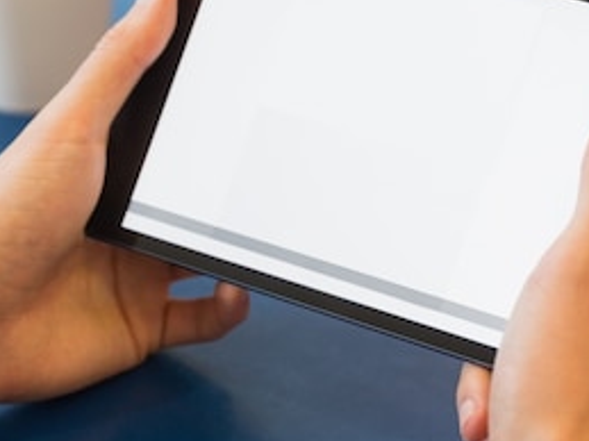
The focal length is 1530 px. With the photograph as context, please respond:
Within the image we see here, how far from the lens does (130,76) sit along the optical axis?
0.74m

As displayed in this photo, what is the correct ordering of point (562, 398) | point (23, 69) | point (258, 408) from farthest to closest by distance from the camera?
point (23, 69)
point (258, 408)
point (562, 398)

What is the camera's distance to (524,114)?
2.31ft

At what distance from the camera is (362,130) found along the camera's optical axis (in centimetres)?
72

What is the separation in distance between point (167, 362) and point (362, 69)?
0.18m

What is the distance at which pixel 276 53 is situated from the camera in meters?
0.74

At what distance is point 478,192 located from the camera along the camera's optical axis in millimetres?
703

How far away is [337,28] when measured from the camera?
28.9 inches

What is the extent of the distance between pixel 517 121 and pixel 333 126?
87mm

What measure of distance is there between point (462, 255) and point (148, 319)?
165 mm

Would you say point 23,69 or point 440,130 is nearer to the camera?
point 440,130

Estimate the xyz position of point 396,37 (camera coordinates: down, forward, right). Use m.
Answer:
(-0.09, 0.73, 0.05)

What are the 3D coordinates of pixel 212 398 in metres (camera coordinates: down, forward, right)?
(0.09, 0.74, -0.04)

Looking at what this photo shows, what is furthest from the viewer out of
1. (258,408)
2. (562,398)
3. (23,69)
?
(23,69)

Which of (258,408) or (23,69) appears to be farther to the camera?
(23,69)

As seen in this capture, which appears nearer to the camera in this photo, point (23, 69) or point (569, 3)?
point (569, 3)

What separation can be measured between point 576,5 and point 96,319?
273mm

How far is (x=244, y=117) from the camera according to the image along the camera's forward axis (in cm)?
73

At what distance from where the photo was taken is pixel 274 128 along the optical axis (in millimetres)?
731

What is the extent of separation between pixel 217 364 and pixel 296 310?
0.06 m

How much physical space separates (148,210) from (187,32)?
9 centimetres

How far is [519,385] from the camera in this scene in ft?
2.06

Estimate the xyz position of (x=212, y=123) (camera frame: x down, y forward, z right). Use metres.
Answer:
(-0.05, 0.74, -0.04)
